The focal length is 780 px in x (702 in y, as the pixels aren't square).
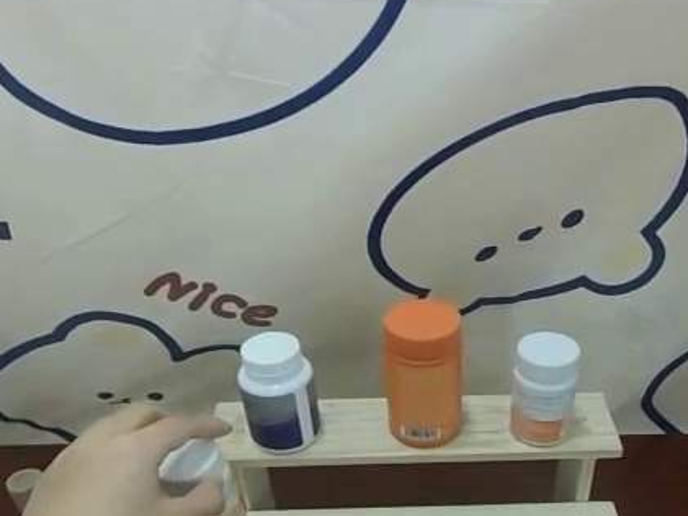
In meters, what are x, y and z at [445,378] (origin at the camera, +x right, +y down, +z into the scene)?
(0.067, 0.089, 0.505)

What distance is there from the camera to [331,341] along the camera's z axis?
672 millimetres

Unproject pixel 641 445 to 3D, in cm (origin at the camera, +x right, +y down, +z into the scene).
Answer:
(31.2, 22.0, 78.0)

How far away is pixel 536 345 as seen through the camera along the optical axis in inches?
19.73

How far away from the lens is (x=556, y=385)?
0.498 m

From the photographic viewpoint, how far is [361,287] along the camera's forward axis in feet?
2.083

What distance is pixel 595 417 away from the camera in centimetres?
54.8

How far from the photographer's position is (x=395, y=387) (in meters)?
0.515

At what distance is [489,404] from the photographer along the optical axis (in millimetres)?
579

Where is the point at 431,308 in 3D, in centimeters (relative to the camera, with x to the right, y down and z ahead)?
(5.7, 3.7, 50.0)

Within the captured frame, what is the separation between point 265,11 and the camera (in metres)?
0.510

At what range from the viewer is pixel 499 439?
0.534m
